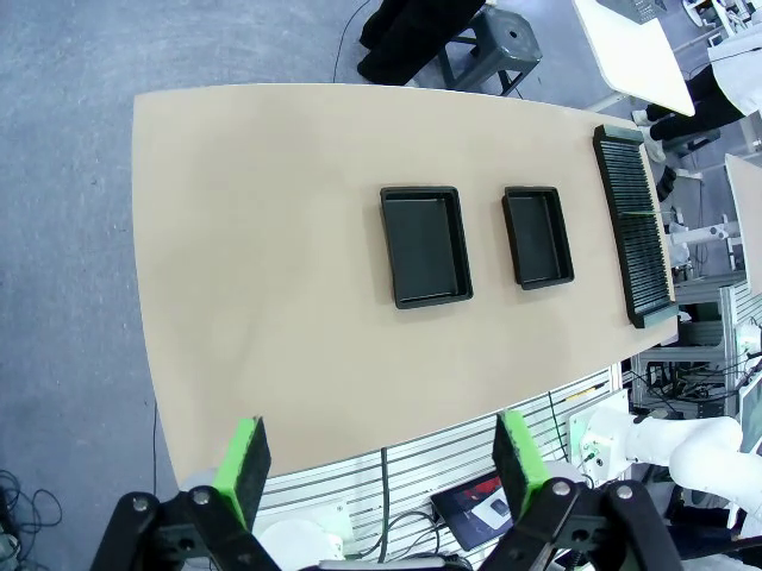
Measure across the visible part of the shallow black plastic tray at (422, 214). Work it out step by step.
Actual size: about 12.7 cm
Edges: (388, 249), (463, 239)
Apparent size = sqrt((463 - 388)^2 + (249 - 239)^2) = 76 px
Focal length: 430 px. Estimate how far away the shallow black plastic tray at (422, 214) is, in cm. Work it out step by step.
Distance from the camera = focal length * actual size / apparent size = 430 * 12.7 / 76 = 71.9 cm
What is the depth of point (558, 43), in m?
2.188
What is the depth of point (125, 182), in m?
1.267
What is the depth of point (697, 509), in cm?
208.5
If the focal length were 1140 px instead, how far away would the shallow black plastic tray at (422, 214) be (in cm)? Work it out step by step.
Distance from the camera = focal length * actual size / apparent size = 1140 * 12.7 / 76 = 190.5 cm
